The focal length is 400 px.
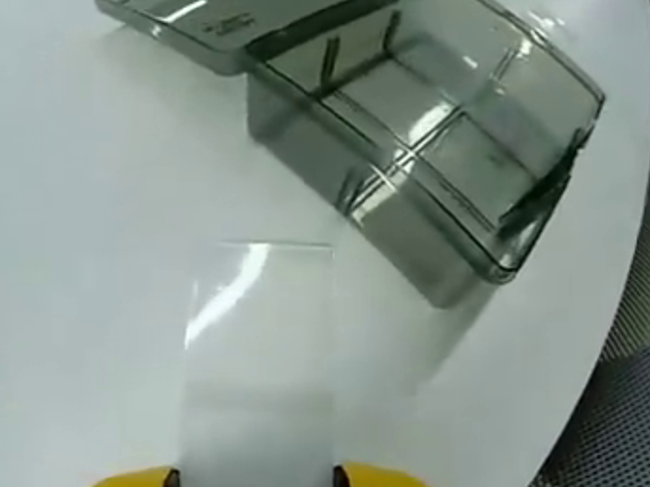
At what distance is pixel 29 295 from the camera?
0.392 ft

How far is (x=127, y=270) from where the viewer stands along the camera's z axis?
0.432 feet

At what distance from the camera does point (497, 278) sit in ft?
0.358

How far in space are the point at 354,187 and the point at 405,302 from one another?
47 mm

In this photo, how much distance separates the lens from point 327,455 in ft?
0.393

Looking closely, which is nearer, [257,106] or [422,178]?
[257,106]

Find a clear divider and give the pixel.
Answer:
[261,346]

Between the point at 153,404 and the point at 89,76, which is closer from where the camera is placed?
the point at 153,404

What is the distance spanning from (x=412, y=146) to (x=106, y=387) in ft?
0.533

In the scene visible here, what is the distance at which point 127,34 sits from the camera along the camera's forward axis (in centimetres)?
18.5

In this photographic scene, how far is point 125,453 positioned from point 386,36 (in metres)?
0.225

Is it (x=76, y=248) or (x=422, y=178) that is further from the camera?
(x=422, y=178)

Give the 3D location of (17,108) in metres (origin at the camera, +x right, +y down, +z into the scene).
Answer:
(-0.153, -0.078, 0.153)

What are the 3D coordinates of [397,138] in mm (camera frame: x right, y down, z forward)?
(35, -49, 180)

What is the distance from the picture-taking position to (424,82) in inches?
7.99

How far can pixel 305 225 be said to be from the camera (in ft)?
0.500

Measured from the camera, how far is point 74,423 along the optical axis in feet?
0.345

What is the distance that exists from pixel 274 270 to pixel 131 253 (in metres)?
0.054
